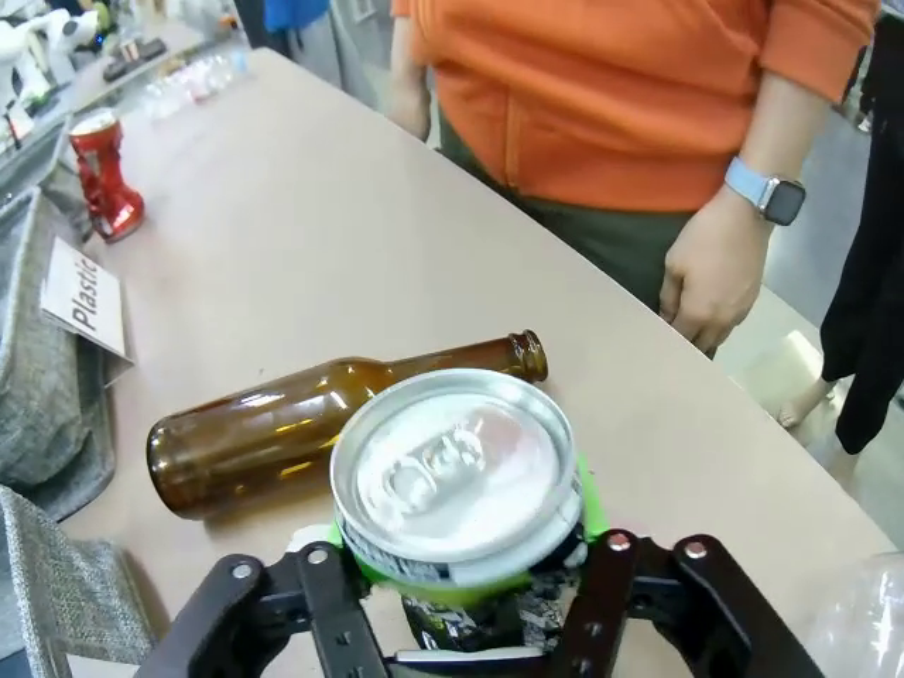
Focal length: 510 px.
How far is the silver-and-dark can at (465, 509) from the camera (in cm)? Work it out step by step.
Physical span ≈ 5.4 cm
Endpoints: (339, 528), (580, 492)
Span in the image = √((580 − 339)² + (528 − 492)²) = 244 px
Distance from the camera = focal length × physical span ÷ span in the image = 510 × 5.4 ÷ 244 = 11.3 cm
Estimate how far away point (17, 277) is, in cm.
23.9
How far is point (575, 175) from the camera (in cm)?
37.6
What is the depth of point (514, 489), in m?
0.104
